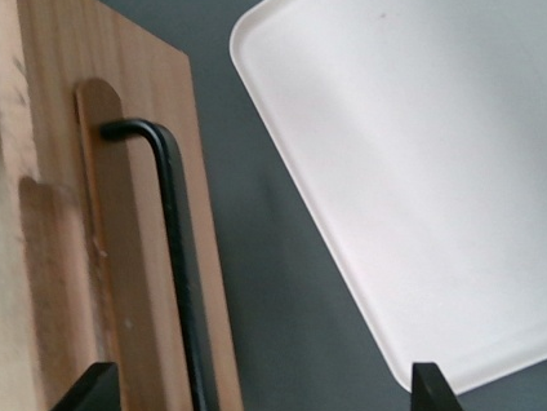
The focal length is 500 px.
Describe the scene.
A light wooden block or panel with a black bar handle is on the left. A white tray with rounded corners is on the right, and both are on a dark grey surface. The tips of two black gripper fingers show at the bottom edge.
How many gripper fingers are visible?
Two gripper fingers are visible.
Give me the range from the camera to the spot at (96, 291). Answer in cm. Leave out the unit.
19.9
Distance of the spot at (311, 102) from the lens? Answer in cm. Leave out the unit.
45.4
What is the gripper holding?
Nothing
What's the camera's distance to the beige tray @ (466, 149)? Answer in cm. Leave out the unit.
41.1
